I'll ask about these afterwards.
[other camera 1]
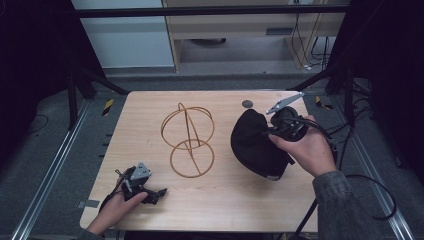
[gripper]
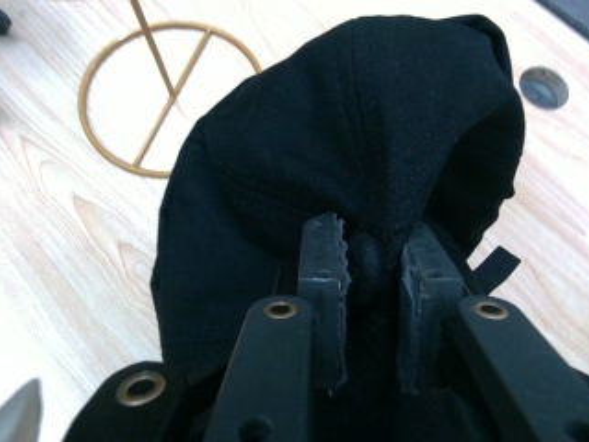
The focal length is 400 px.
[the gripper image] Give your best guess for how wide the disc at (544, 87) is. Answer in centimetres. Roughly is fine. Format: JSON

{"answer_cm": 5}

